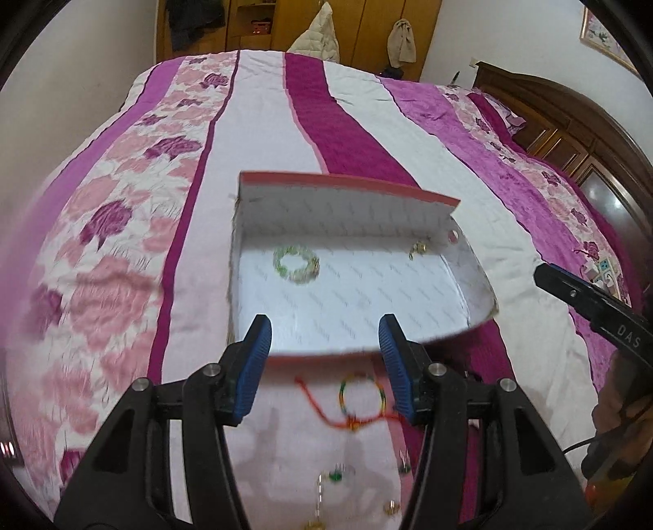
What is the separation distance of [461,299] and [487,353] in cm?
8.0

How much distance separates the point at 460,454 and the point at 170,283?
26.0 centimetres

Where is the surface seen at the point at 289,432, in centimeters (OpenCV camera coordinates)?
(-2.6, 13.6, 16.3)

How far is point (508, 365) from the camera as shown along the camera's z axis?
22.6cm

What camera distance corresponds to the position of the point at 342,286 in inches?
10.34

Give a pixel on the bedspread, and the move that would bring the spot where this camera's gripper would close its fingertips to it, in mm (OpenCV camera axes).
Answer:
(123,245), offset (-233, -52, 94)

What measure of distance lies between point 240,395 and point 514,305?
0.38m

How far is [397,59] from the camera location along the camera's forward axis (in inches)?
70.86

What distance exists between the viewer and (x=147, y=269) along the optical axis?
217 millimetres

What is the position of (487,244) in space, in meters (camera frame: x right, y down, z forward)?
(0.279, -0.026, 0.357)

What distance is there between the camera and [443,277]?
0.987 ft

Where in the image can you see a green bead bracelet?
(296, 264)

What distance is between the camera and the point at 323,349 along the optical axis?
214mm

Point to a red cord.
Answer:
(323, 412)

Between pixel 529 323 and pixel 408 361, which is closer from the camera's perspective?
pixel 408 361

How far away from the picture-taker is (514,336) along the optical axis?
252 millimetres

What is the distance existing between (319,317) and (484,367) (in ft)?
0.65

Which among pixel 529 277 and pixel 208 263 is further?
pixel 529 277

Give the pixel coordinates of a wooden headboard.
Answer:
(571, 122)

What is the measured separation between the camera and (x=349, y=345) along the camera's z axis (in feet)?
0.72

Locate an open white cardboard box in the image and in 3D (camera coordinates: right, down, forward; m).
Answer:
[469, 261], at (0.188, 0.002, 0.280)

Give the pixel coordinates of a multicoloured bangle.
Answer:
[362, 394]

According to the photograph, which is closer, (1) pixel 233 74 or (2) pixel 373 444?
(2) pixel 373 444
